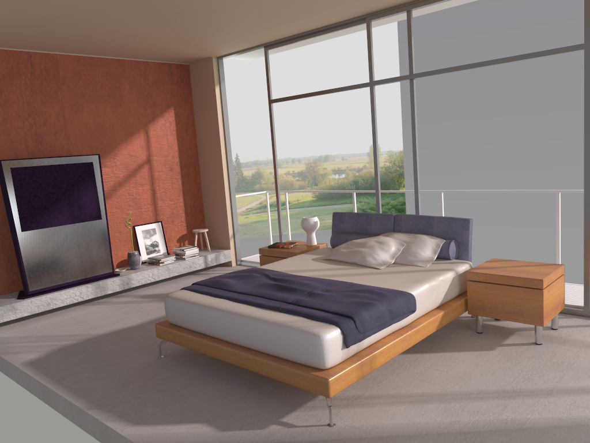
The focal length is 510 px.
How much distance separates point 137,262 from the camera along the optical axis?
6.93 metres

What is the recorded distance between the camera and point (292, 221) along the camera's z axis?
2519 centimetres

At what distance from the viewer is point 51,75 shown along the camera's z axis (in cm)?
642

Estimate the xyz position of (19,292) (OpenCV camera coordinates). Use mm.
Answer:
(-3283, 849, 6097)

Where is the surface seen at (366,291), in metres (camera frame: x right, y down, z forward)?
(0.55, 0.53, 3.89)

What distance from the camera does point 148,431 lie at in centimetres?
328

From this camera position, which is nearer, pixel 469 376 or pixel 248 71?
pixel 469 376

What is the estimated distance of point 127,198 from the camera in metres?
7.23

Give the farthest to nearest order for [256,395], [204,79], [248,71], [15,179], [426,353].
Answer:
[248,71] → [204,79] → [15,179] → [426,353] → [256,395]

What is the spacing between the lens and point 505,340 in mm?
4303

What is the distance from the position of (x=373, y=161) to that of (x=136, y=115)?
62.7 feet

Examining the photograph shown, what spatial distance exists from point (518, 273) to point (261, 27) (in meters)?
3.92

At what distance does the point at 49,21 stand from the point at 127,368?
3.46 meters

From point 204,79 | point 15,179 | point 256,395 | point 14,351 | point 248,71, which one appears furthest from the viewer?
point 248,71

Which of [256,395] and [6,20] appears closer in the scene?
[256,395]

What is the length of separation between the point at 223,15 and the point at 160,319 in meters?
3.31

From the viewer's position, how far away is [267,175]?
24.7 meters

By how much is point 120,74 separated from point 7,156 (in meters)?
1.89

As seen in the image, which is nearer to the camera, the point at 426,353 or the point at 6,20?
the point at 426,353

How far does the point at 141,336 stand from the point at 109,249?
1.90m

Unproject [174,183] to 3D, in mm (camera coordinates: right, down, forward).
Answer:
(-1840, -575, 7788)

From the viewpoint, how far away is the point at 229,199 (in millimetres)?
7851

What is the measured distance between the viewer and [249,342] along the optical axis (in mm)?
3663
